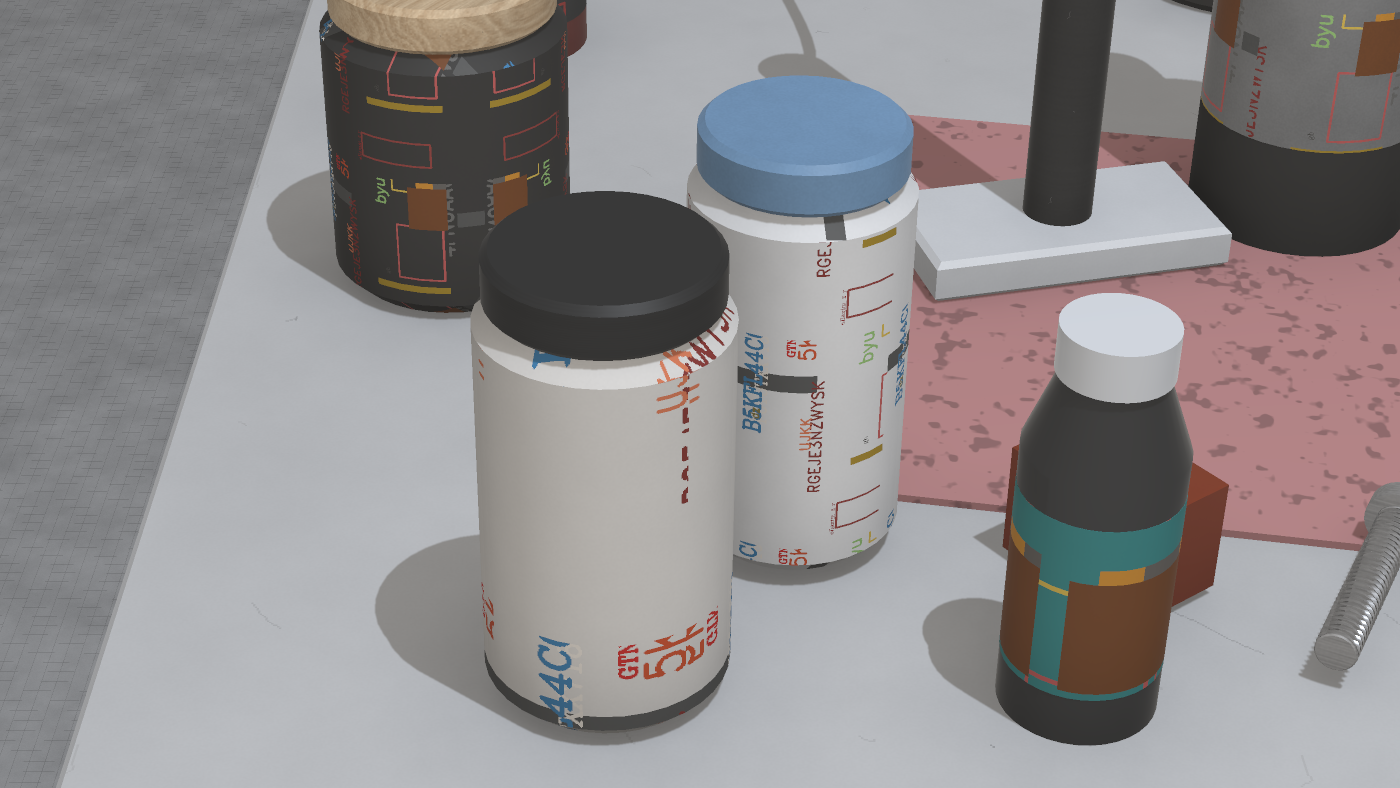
Query: Compute the depth of the spot at (457, 109) in camera coordinates. Use inches. No need to be exact. Leave out the unit.
Result: 30
Query: Could you estimate how far the bottle seen at (1096, 526) is from the camera (inches)? No need to be exact. Leave out the unit.
Result: 24
Query: Which has the larger depth value, the spot at (687, 160) or the spot at (367, 59)?
Result: spot at (687, 160)
Query: Distance of the jar seen at (605, 458) from the lens (inches)? No need to be exact. Leave out the unit.
Result: 23
Query: Determine the distance from the bolt seen at (1364, 583) to the spot at (275, 130). Use inches. No need to be exact. Leave out the unit.
Result: 18
Query: What distance is there between the bottle seen at (1096, 526) and the jar seen at (605, 458) (inches)? No need to be exact. Leave out the unit.
Result: 5
Query: please estimate depth for the spot at (1134, 275)
Use inches. No need to be exact. Leave out the unit.
Result: 33
